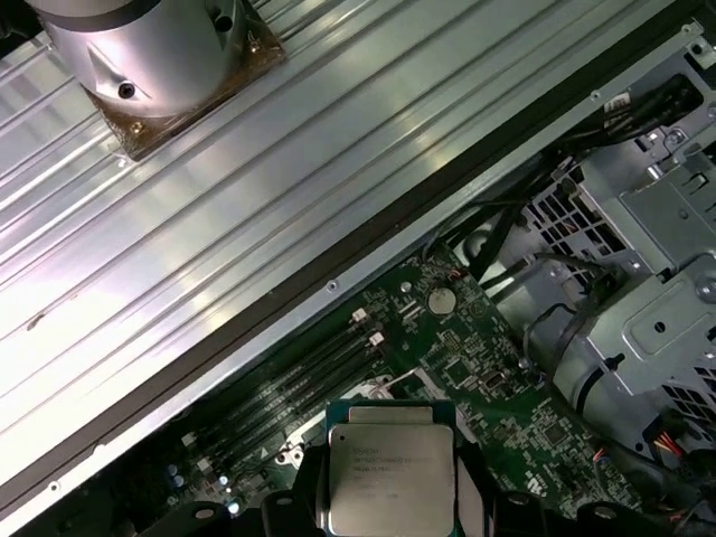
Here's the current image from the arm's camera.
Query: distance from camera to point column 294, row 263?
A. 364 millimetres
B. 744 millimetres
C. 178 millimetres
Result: A
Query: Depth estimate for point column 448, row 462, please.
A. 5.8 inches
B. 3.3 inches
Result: A
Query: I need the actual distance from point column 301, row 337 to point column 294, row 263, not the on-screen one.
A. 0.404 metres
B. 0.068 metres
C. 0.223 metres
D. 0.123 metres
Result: B
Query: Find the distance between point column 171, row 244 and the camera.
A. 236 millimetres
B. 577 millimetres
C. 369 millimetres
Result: C
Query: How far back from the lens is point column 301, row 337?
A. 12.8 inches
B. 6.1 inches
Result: A
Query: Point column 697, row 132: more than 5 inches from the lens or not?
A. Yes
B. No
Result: A
